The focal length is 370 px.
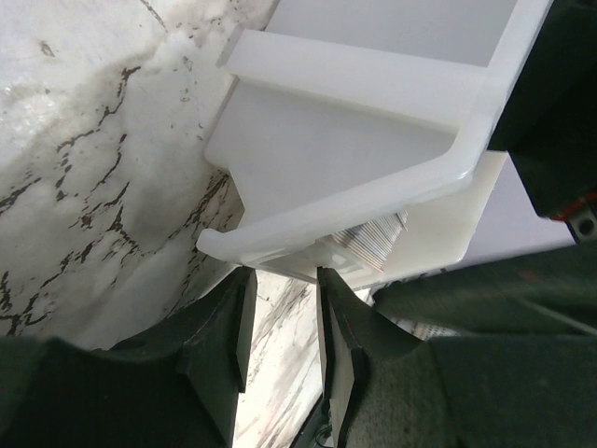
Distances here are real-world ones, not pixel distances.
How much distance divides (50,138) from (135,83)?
2.4cm

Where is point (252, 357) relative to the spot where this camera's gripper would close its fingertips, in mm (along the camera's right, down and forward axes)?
(-21, 53, 55)

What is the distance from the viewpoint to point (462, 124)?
0.269 feet

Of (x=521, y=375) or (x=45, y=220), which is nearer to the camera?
(x=521, y=375)

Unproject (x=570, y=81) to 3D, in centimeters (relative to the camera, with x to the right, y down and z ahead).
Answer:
(9.9, -5.4, 13.4)

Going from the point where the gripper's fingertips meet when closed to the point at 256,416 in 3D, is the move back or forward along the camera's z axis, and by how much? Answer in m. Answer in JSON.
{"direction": "forward", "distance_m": 0.092}

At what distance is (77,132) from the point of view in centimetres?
8.3

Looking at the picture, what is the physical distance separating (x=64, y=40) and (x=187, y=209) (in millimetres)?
58

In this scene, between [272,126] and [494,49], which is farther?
[272,126]

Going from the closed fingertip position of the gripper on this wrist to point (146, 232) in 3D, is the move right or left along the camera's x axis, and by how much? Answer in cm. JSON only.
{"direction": "left", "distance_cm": 4.0}

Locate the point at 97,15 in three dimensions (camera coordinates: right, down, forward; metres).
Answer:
(-0.044, -0.046, 0.078)

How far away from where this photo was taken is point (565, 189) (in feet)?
0.45

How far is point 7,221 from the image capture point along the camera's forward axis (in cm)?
7.8

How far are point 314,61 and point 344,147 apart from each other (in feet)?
0.09

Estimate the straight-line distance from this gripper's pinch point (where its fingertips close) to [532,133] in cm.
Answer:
12.1

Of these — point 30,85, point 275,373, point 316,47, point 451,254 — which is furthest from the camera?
point 275,373

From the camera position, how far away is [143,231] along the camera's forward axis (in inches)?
4.30

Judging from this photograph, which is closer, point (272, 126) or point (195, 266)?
point (272, 126)

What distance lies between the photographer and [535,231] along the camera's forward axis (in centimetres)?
56.5

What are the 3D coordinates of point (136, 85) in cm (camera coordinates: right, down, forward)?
(-4.1, -3.6, 9.1)

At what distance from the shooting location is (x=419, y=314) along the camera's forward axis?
9.8 centimetres

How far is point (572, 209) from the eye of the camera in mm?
137

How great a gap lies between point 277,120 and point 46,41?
0.06m

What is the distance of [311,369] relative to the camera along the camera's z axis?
1.020 ft

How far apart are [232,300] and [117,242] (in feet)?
0.12

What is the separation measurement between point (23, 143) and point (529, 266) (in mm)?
115

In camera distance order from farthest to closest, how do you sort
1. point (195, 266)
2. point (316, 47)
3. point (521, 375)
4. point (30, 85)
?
point (195, 266) > point (316, 47) > point (30, 85) > point (521, 375)
